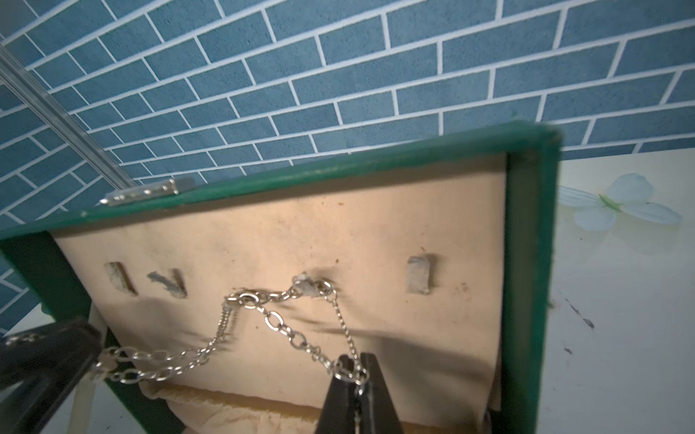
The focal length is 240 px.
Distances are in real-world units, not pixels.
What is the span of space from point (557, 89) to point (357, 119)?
263mm

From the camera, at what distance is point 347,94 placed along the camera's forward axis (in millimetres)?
369

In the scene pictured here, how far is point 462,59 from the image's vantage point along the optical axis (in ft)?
1.007

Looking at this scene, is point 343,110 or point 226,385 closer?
point 226,385

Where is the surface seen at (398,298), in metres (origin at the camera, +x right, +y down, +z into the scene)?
(0.018, 0.026, 0.093)

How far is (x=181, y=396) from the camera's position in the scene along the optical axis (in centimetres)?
16.3

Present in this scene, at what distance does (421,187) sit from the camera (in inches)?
2.92

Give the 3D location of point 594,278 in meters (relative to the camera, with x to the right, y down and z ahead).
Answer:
(0.235, 0.048, 0.234)

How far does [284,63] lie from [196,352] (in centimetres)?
36.6

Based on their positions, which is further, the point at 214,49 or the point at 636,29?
the point at 214,49

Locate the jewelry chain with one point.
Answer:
[274, 322]

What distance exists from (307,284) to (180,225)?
0.064m

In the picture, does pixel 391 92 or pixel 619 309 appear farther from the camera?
pixel 391 92

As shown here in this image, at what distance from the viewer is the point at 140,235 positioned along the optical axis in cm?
11.8

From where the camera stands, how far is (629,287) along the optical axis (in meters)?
0.221

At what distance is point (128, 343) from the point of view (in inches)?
6.21

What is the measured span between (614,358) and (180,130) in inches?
26.94

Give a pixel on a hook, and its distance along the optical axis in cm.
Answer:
[307,288], 10.1 cm

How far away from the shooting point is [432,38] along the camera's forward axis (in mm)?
299
